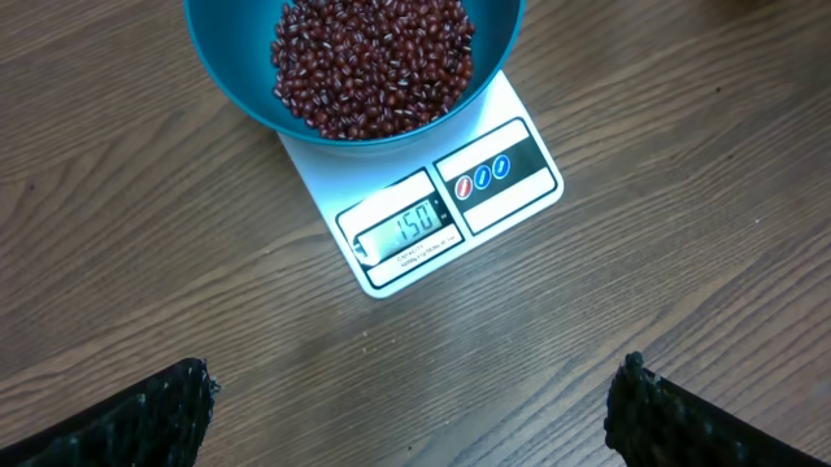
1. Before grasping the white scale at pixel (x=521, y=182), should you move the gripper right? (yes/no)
yes
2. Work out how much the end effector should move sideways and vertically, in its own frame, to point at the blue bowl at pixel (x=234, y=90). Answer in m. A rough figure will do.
The in-plane displacement from the gripper axis to the blue bowl at pixel (x=234, y=90) amounts to 0.09 m to the left and 0.05 m up.
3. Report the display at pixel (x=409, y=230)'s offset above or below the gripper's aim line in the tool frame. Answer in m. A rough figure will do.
The TCP, moving up or down in the end effector's frame to center on the display at pixel (x=409, y=230), needs to go 0.05 m down.
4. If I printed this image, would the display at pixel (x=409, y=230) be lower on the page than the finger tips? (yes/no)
No.
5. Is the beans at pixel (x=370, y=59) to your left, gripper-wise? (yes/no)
yes
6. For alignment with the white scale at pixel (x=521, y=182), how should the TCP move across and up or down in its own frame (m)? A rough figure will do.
Move 0.07 m to the right and 0.02 m down.
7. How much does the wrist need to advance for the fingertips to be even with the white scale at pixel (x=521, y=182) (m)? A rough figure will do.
0.20 m forward.
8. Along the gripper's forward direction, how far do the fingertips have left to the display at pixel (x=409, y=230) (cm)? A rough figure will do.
Approx. 18 cm.
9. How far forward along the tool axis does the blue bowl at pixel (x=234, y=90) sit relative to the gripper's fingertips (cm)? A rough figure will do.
It's 14 cm.
